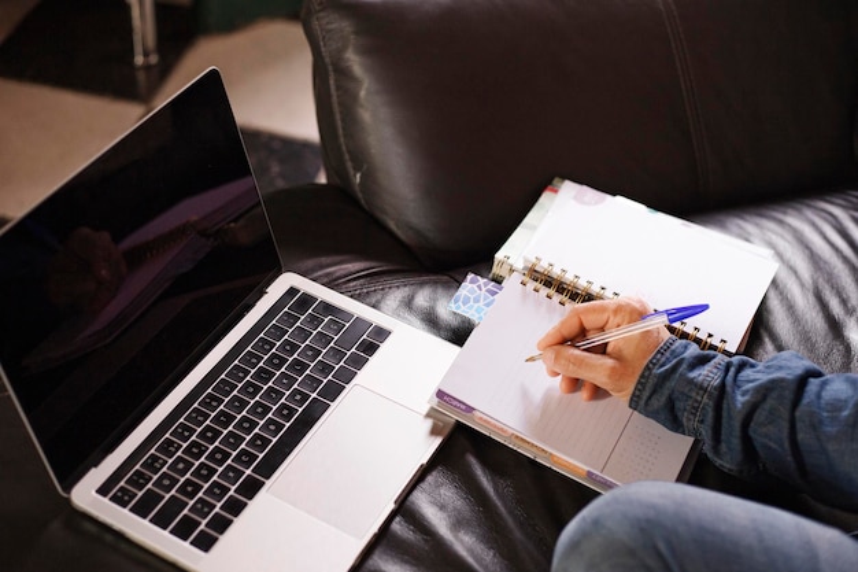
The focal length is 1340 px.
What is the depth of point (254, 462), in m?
0.986
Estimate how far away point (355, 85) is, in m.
1.190
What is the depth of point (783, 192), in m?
1.346
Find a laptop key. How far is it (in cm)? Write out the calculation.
Pixel: (289, 439)
Edges: (258, 476), (322, 401)
Size in the image = √((322 - 258)² + (476 - 401)²) = 99 px
Physical size ≈ 7.4 cm
Distance from the camera = focal length × physical size / size in the image = 1340 × 7.4 / 99 = 100.2 cm
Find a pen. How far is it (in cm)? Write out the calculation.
Pixel: (636, 327)
Edges: (525, 360), (707, 305)
Size in the image = √((707 - 525)² + (360 - 305)²) = 190 px
Physical size ≈ 14.4 cm
Distance from the camera = focal length × physical size / size in the image = 1340 × 14.4 / 190 = 101.6 cm
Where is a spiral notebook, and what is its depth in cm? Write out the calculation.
Pixel: (587, 272)
Edges: (499, 439), (688, 222)
Size in the image = √((688 - 499)² + (439 - 222)²) = 288 px
Physical size ≈ 23.6 cm
Distance from the camera = focal length × physical size / size in the image = 1340 × 23.6 / 288 = 109.8 cm
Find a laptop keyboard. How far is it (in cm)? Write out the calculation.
Pixel: (246, 420)
Edges: (147, 519), (350, 313)
Size in the image = √((350 - 147)² + (519 - 313)²) = 289 px
Physical size ≈ 21.7 cm
Distance from the camera = focal length × physical size / size in the image = 1340 × 21.7 / 289 = 100.6 cm
